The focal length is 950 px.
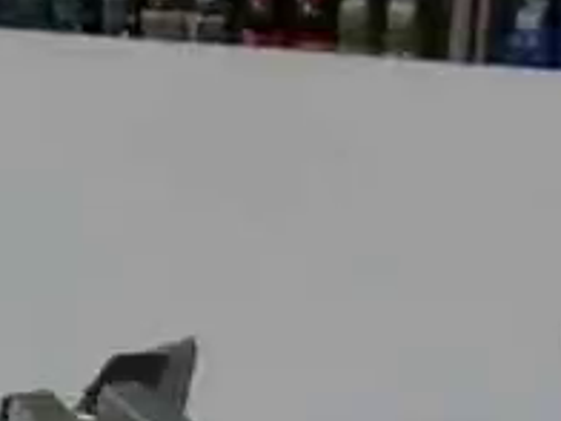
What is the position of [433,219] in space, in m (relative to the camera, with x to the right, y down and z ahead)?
(0.073, 0.004, 0.444)

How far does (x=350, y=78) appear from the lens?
578 mm

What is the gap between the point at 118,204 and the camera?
1.482 feet

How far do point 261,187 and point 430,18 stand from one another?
0.995 m

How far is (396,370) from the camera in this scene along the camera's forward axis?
351 millimetres

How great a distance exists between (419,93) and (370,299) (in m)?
0.208

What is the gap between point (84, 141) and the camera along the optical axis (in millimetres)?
507

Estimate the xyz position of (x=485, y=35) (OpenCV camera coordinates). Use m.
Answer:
(0.277, -0.235, 1.251)

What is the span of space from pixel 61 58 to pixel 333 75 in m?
0.171

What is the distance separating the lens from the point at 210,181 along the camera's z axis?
1.547ft

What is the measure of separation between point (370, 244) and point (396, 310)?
0.049 meters

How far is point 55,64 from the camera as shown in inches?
23.37

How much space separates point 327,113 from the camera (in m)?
0.537

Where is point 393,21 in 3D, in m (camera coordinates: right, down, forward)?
(0.167, -0.276, 1.368)

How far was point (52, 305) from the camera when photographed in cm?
38.6

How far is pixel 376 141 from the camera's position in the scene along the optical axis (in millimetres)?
510
